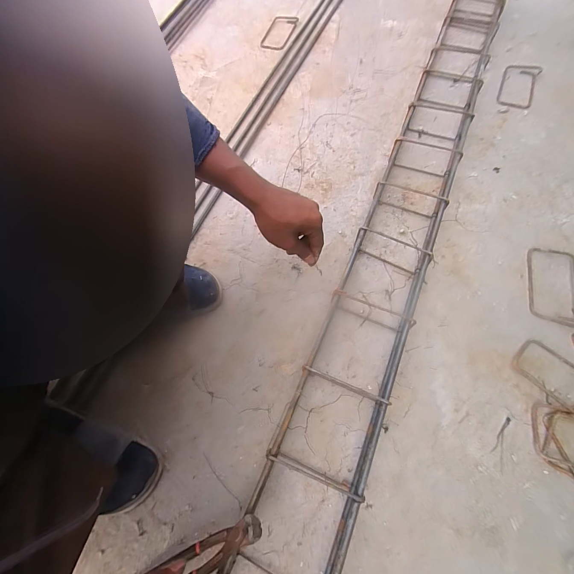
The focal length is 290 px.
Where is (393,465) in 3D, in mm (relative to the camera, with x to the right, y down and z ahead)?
(169, 284, 458)

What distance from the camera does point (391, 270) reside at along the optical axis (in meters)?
0.594

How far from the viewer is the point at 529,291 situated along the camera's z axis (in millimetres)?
563

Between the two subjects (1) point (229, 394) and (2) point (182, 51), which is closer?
(1) point (229, 394)

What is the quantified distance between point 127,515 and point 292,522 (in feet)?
0.839

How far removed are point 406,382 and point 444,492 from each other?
162 millimetres

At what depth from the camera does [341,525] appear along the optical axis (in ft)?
1.374

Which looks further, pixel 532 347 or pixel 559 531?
pixel 532 347

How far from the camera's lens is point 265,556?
1.375 feet

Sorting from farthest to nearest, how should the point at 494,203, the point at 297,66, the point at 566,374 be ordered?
the point at 297,66, the point at 494,203, the point at 566,374

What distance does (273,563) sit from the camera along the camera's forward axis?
415mm

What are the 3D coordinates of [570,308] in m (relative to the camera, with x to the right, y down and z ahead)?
(0.530, 0.040, 0.538)

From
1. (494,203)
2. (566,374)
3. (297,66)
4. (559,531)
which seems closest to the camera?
(559,531)

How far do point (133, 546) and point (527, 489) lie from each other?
0.597 metres

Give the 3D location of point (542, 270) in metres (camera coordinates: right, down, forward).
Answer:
(0.511, -0.033, 0.577)

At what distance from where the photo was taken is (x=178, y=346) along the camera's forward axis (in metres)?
0.555

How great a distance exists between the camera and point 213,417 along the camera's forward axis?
0.501 meters

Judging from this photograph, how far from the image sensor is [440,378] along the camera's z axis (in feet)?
1.656

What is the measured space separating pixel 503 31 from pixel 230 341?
1.168 meters

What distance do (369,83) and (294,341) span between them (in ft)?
2.594

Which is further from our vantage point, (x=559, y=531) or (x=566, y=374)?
(x=566, y=374)

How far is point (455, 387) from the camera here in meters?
0.497

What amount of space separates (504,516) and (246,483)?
0.385m
